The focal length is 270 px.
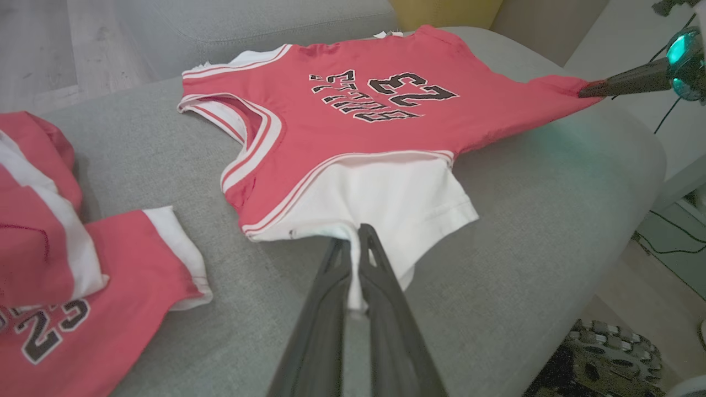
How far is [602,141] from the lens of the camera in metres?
0.382

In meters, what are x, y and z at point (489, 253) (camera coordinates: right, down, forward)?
(0.123, 0.039, 0.241)

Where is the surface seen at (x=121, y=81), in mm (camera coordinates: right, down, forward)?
(-792, -440, 881)

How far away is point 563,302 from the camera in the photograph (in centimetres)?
24.0

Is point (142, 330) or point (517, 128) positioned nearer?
point (142, 330)

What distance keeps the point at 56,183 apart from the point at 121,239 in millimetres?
72

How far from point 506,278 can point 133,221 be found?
30.0cm

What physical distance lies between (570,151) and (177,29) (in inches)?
26.78

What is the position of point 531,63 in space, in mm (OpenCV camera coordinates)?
(344, -284, 505)

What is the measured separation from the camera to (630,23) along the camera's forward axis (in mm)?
749

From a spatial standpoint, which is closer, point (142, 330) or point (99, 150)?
point (142, 330)

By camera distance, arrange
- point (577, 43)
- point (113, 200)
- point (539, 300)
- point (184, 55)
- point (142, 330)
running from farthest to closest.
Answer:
point (577, 43) > point (184, 55) > point (539, 300) > point (113, 200) > point (142, 330)

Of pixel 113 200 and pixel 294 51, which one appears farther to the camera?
pixel 294 51

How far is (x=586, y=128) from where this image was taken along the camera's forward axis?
0.392 m

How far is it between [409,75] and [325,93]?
12.4cm

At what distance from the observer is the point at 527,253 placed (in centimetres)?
25.2

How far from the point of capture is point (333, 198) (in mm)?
147

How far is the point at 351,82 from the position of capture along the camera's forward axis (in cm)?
33.4

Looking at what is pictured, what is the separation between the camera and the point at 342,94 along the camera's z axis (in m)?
0.314

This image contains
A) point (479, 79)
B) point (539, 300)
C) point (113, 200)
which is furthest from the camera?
point (479, 79)

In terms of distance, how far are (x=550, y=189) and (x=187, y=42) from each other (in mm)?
624

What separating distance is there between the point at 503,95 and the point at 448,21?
542mm

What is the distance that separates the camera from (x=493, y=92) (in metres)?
0.326
